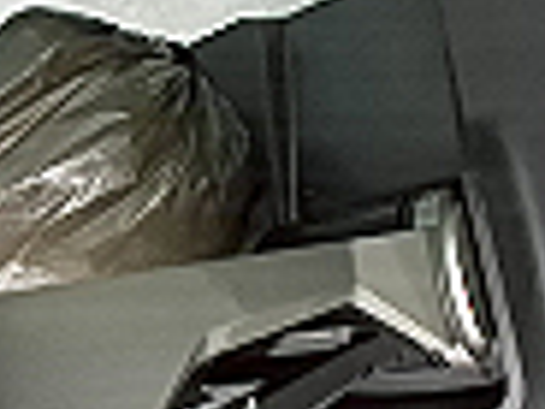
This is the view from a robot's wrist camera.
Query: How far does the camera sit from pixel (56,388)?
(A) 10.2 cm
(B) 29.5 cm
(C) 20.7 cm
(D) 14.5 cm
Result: (D) 14.5 cm
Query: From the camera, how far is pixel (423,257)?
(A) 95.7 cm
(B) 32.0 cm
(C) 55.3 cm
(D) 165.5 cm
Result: (B) 32.0 cm
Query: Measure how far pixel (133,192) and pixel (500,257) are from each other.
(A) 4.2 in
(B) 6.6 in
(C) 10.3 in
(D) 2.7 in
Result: (C) 10.3 in
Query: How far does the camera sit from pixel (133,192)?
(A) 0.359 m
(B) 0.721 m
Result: (A) 0.359 m
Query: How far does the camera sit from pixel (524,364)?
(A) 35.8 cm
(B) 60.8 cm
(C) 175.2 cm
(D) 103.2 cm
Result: (A) 35.8 cm
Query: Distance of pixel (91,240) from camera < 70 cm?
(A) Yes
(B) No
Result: (A) Yes
